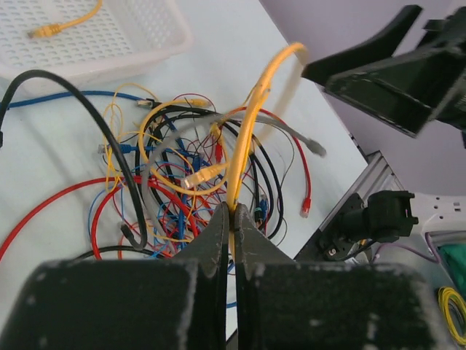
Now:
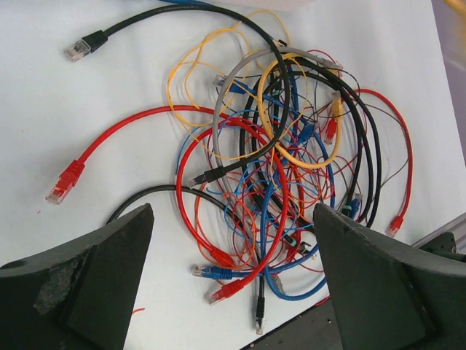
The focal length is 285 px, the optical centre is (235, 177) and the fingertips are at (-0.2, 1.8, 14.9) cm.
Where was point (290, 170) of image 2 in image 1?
[193, 201]
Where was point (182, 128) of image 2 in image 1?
[84, 202]
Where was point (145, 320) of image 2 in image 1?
out of view
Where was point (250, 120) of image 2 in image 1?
[143, 173]
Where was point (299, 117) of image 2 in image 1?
[186, 154]
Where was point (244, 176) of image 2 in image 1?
[158, 219]
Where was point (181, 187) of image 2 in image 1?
[98, 250]
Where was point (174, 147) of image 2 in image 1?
[81, 220]
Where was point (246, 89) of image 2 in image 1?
[130, 148]
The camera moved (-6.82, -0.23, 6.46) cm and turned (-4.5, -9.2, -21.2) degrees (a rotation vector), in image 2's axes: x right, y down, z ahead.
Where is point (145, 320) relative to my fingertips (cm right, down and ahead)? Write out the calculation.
Match in image 1: out of view, so can't triangulate
Depth ≈ 28.8 cm
Right of the camera = (x − centre x) × depth ÷ focal length = (145 − 235) × 28.8 ÷ 285 = -9.1 cm
Down from the camera = (y − centre y) × depth ÷ focal length = (320 − 177) × 28.8 ÷ 285 = 14.5 cm
Offset = (right, down, depth) − fingertips = (-9.1, 14.5, 28.8) − (-0.2, 1.8, 14.9) = (-8.9, 12.7, 13.9) cm
Would closing now pinch that exact spot? no
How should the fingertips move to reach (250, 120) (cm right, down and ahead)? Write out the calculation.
Match in image 1: (143, 173)
Lens distortion: small
Without the rotation = (143, 173) rotated by (4.5, 9.2, 21.2) degrees = (201, 128)
Disparity in x = 201 − 250 = -49 px
Pixels from centre = 201 − 235 = -34 px
Depth = (focal length × move right − pixels from centre × move ahead) ÷ disparity = (285 × (-6.82) − (-34) × 6.46) ÷ (-49) = (-1943.7 − (-219.64)) ÷ (-49) = -1724.06 ÷ (-49) = 35.2 cm
Right of the camera = (x − centre x) × depth ÷ focal length = (250 − 235) × 35.2 ÷ 285 = 1.9 cm
Down from the camera = (y − centre y) × depth ÷ focal length = (120 − 177) × 35.2 ÷ 285 = -7.0 cm
Offset = (right, down, depth) − fingertips = (1.9, -7.0, 35.2) − (-0.2, 1.8, 14.9) = (2.1, -8.8, 20.3) cm
Would closing now pinch that exact spot? no
